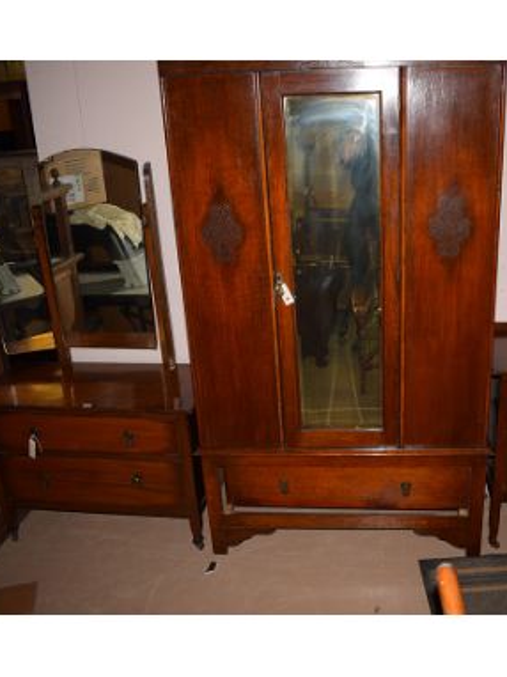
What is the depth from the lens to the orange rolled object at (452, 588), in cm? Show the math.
Edges: (443, 562), (455, 615)
Real size across the view ≈ 7.2 cm
Size in the image = √((455 - 443)² + (615 - 562)²) = 54 px
Focal length ≈ 600 px
Distance from the camera = focal length · real size / size in the image = 600 · 7.2 / 54 = 80.0 cm
